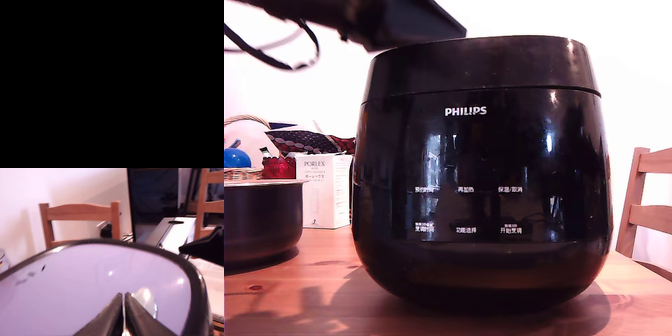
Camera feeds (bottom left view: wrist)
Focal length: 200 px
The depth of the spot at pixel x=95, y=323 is 3.6 inches.
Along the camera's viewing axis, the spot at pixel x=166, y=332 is 3.2 inches out.
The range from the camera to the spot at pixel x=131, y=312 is 4.0 inches.
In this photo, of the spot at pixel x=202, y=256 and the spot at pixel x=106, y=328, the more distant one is the spot at pixel x=202, y=256.
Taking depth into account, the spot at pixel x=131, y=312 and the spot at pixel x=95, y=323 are 0.8 inches apart.
